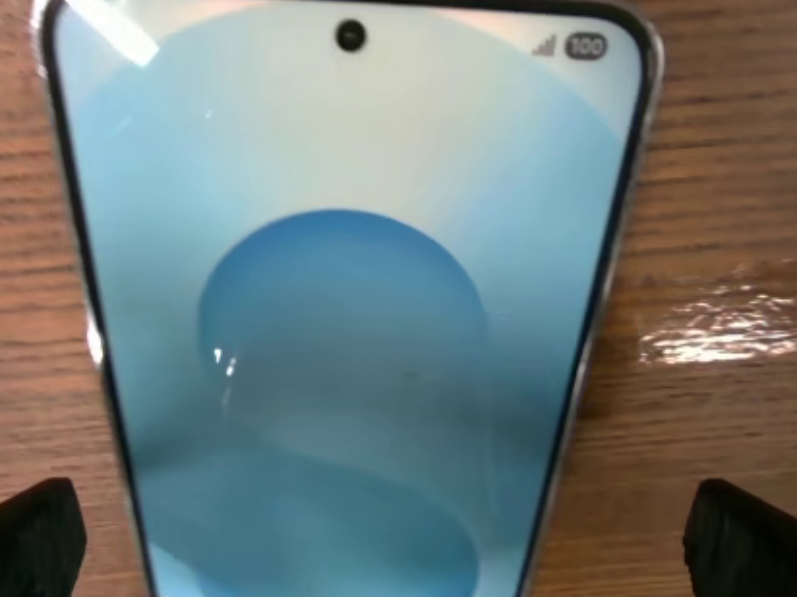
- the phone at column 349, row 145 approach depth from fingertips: 0.4 in
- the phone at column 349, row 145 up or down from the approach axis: up
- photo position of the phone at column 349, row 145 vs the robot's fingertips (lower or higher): higher
